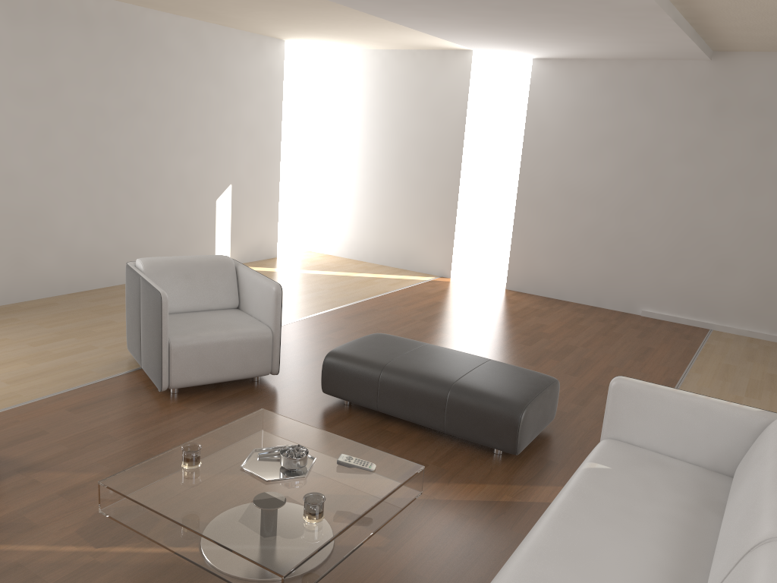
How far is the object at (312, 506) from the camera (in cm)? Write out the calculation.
Opposite edges: (314, 492), (314, 523)
Actual size ~ 10.8 cm
Size in pixels = 523 - 492 = 31 px
Focal length ~ 670 px
Distance = focal length * actual size / size in pixels = 670 * 10.8 / 31 = 233.4 cm
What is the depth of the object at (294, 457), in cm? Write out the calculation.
Opposite edges: (280, 454), (308, 454)
Actual size ~ 11.4 cm
Size in pixels = 308 - 280 = 28 px
Distance = focal length * actual size / size in pixels = 670 * 11.4 / 28 = 272.8 cm
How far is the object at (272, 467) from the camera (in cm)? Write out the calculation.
Opposite edges: (241, 467), (315, 458)
Actual size ~ 30.6 cm
Size in pixels = sqrt((315 - 241)**2 + (467 - 458)**2) = 75 px
Distance = focal length * actual size / size in pixels = 670 * 30.6 / 75 = 273.4 cm
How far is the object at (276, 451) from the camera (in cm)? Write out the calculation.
Opposite edges: (258, 451), (289, 447)
Actual size ~ 12.8 cm
Size in pixels = sqrt((289 - 258)**2 + (451 - 447)**2) = 31 px
Distance = focal length * actual size / size in pixels = 670 * 12.8 / 31 = 276.6 cm
